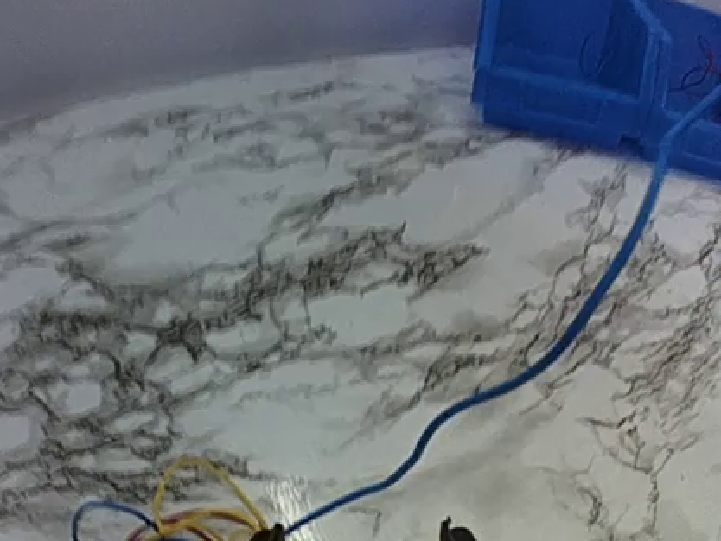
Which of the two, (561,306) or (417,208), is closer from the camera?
(561,306)

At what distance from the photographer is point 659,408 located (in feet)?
0.919

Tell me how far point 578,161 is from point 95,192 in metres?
0.385

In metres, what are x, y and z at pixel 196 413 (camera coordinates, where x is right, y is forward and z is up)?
(-0.078, 0.265, -0.069)

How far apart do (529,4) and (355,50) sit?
21.0 cm

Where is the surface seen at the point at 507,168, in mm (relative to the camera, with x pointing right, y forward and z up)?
(116, 446, 80)

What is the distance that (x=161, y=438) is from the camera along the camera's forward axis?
0.831ft

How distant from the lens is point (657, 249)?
382mm

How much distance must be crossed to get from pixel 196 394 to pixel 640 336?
0.251 m

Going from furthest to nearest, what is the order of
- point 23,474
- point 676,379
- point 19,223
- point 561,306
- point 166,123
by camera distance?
point 166,123 > point 19,223 > point 561,306 > point 676,379 > point 23,474

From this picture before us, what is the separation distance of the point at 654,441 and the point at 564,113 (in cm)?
29.4

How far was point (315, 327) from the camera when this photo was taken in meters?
0.312

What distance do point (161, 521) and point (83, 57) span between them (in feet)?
1.470

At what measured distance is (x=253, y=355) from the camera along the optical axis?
294 mm

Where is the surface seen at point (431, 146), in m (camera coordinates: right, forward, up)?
(0.058, 0.464, 0.101)

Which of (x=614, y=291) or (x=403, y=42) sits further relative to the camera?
(x=403, y=42)

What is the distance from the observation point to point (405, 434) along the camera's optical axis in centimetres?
26.5

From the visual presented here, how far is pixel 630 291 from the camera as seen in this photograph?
34.8 cm

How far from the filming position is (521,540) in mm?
227

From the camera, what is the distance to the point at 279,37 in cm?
57.4

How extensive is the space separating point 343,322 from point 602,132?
1.007 ft

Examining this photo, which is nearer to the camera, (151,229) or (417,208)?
(151,229)

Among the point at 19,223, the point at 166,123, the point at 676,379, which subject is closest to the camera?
the point at 676,379
